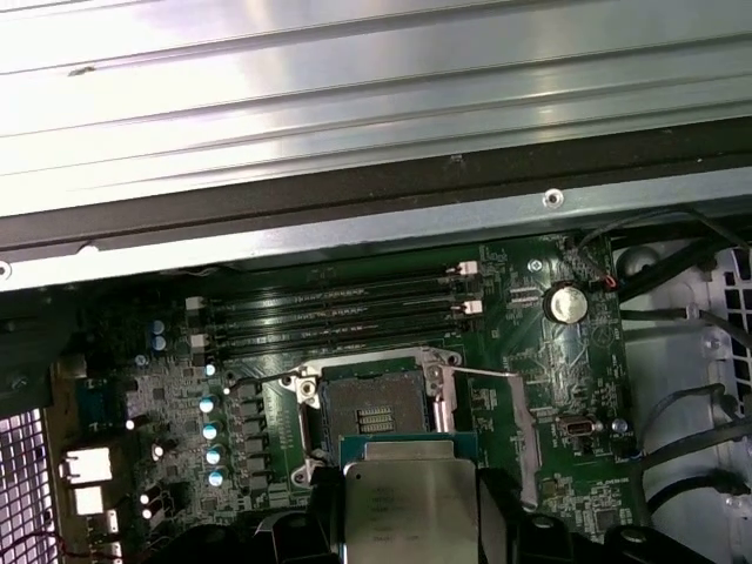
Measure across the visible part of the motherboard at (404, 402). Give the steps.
True size ≈ 28.8 cm
Opposite edges: (117, 431), (628, 381)
Size in the image = √((628 − 117)² + (431 − 381)²) = 513 px
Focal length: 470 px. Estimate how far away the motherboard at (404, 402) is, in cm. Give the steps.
Depth = focal length × true size ÷ size in the image = 470 × 28.8 ÷ 513 = 26.4 cm
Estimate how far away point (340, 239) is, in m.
0.114
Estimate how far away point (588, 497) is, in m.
0.257
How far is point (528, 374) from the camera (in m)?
0.259
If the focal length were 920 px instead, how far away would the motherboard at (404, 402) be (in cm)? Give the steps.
Depth = focal length × true size ÷ size in the image = 920 × 28.8 ÷ 513 = 51.6 cm
